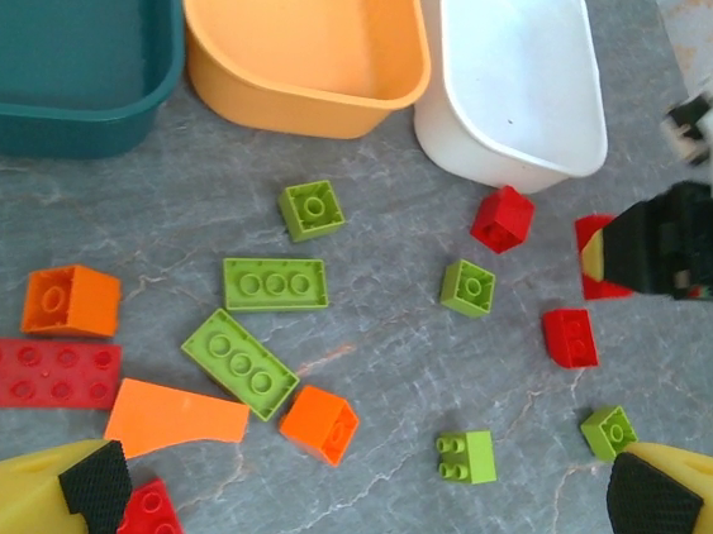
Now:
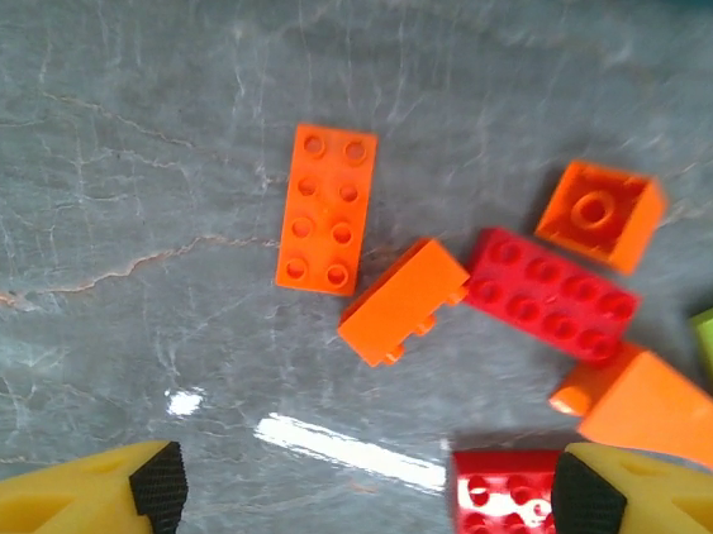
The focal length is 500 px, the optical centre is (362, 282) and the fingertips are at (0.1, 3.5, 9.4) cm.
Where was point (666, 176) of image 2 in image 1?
[122, 263]
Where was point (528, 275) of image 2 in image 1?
[16, 363]
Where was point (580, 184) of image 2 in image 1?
[41, 286]
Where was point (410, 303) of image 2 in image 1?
out of view
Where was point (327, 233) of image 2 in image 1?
out of view
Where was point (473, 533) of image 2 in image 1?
out of view
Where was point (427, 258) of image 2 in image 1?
out of view
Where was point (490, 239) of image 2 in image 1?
out of view
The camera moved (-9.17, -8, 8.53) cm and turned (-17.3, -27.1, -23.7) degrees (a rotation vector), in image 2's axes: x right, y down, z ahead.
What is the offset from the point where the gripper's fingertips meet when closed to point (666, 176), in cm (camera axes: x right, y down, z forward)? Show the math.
In image 1: (122, 263)
Lens distortion: small
Without the rotation = (122, 263) rotated by (17.3, 27.1, 23.7) degrees = (420, 69)
Parallax in x = 420 - 666 = -246 px
Pixels from centre = 420 - 362 = 58 px
Depth = (focal length * move right - pixels from centre * move ahead) / parallax = (500 * (-9.17) - 58 * 8.53) / (-246) = (-4585 - 494.74) / (-246) = -5079.74 / (-246) = 20.6 cm
Right of the camera ≈ 12.7 cm
Down from the camera ≈ -4.4 cm
Offset = (right, down, depth) - fingertips = (12.7, -4.4, 20.6) - (0.1, 3.5, 9.4) = (12.6, -7.9, 11.2) cm
Between the fingers? no
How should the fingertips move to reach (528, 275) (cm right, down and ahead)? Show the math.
In image 1: (16, 363)
Lens distortion: small
Without the rotation = (16, 363) rotated by (17.3, 27.1, 23.7) degrees = (312, 131)
Parallax in x = 312 - 528 = -216 px
Pixels from centre = 312 - 362 = -50 px
Depth = (focal length * move right - pixels from centre * move ahead) / parallax = (500 * (-9.17) - (-50) * 8.53) / (-216) = (-4585 - (-426.5)) / (-216) = -4158.5 / (-216) = 19.3 cm
Right of the camera = (x - centre x) * depth / focal length = (528 - 362) * 19.3 / 500 = 6.4 cm
Down from the camera = (y - centre y) * depth / focal length = (275 - 282) * 19.3 / 500 = -0.3 cm
Offset = (right, down, depth) - fingertips = (6.4, -0.3, 19.3) - (0.1, 3.5, 9.4) = (6.3, -3.8, 9.9) cm
Between the fingers? no
